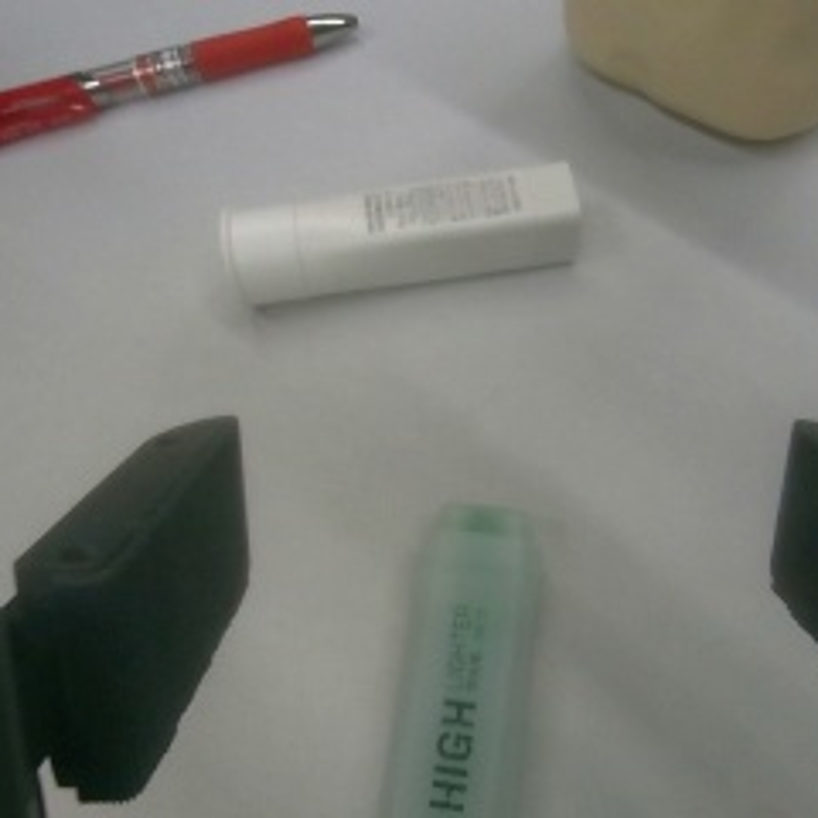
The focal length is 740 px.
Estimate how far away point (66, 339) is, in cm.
20.1
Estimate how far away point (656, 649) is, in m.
0.15
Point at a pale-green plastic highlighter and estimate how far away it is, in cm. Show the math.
Location: (461, 679)
Endpoints: (406, 658), (528, 670)
Size in pixels = √((528 − 406)² + (670 − 658)²) = 123 px
True size ≈ 2.4 cm
Distance from the camera = focal length × true size ÷ size in pixels = 740 × 2.4 ÷ 123 = 14.4 cm
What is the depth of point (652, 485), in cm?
16.8
